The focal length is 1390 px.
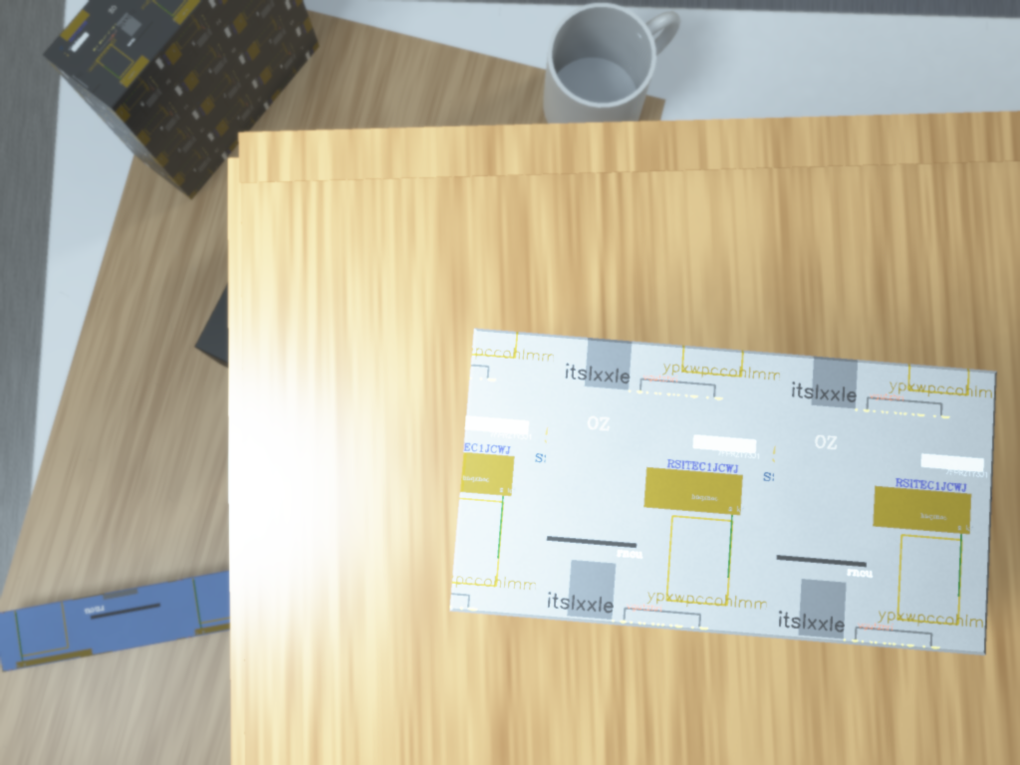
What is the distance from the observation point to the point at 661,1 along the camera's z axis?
1922mm

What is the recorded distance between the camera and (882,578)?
1.110ft

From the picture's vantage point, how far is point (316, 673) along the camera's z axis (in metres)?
0.409

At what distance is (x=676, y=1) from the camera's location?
1.922m

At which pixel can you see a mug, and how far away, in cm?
(603, 64), 107.7 cm

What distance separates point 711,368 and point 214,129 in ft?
2.424

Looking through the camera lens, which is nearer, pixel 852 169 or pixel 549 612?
pixel 549 612

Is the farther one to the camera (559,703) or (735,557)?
(559,703)

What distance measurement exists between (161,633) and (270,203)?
630mm

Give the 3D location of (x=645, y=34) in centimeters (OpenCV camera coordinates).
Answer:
(9.6, -24.6, 97.8)

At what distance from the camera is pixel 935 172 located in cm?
42.9

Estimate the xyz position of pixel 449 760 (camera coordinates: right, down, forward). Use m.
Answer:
(-0.018, 0.111, 0.406)

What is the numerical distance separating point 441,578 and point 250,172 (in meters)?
0.137

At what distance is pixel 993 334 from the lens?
16.64 inches

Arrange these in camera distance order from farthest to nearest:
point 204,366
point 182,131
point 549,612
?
point 204,366, point 182,131, point 549,612

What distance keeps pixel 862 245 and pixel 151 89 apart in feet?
1.899

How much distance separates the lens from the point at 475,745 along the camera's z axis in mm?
407

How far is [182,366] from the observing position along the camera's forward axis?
1.050 m
